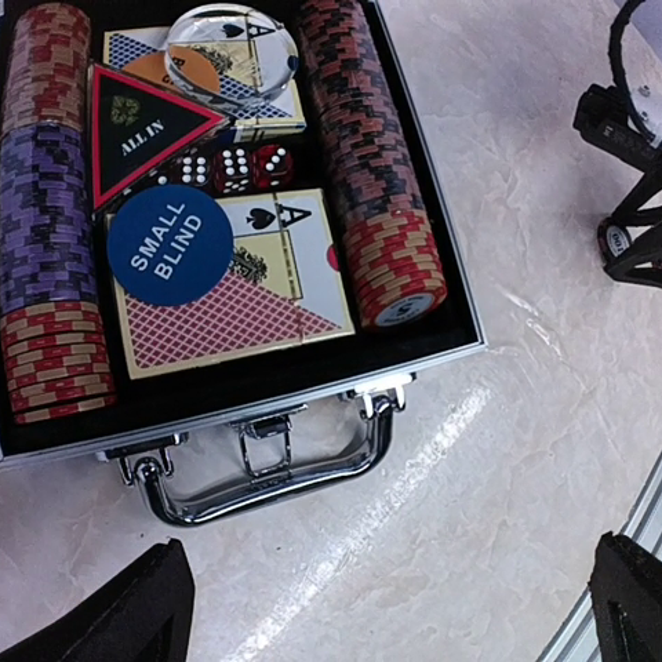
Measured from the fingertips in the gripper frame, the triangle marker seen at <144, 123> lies 93 millimetres left, 89 millimetres up and 117 millimetres forward.
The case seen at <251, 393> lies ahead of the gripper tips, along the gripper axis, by 82 millimetres.
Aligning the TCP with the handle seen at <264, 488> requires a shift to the left.
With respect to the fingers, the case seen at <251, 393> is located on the left.
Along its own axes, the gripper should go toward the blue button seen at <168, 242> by 80 millimetres left and 44 millimetres up.
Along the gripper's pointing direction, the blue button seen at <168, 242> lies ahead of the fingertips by 103 millimetres.
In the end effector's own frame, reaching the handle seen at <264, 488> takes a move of 50 millimetres left, 53 millimetres down and 79 millimetres forward.
